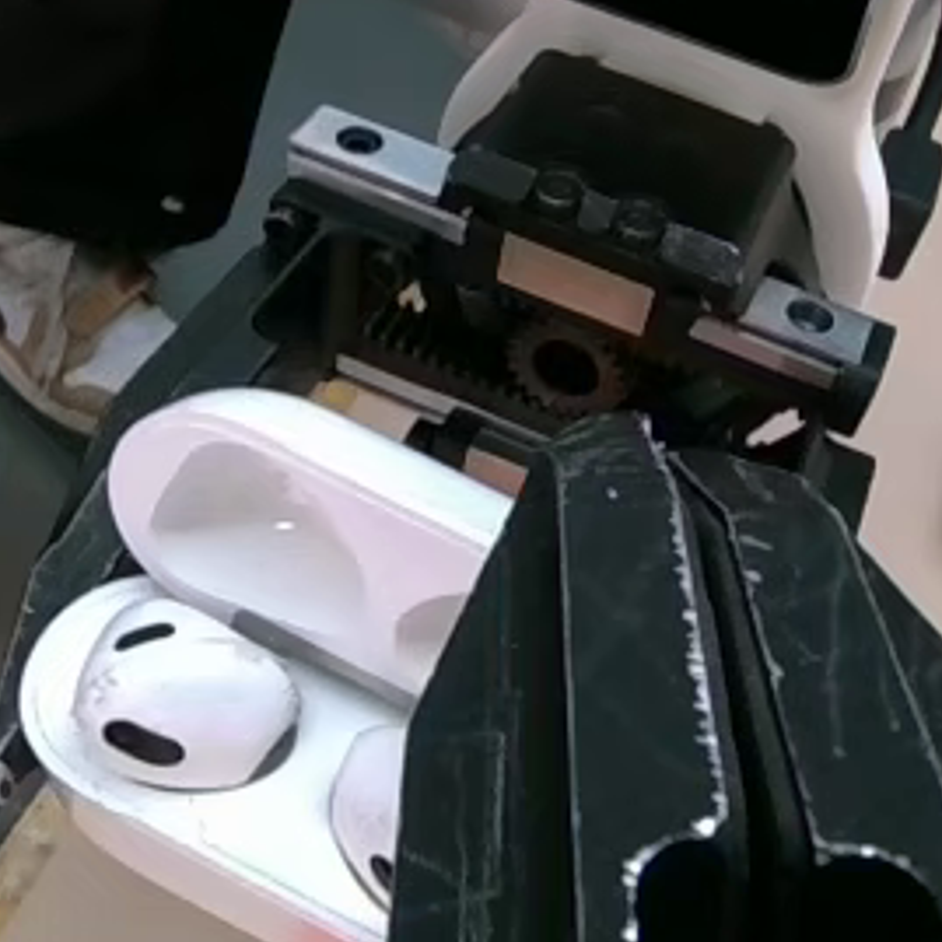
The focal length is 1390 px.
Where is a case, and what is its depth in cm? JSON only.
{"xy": [253, 607], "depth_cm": 11.3}
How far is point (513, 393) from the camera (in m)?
0.17
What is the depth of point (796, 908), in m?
0.06
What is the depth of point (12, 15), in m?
0.74
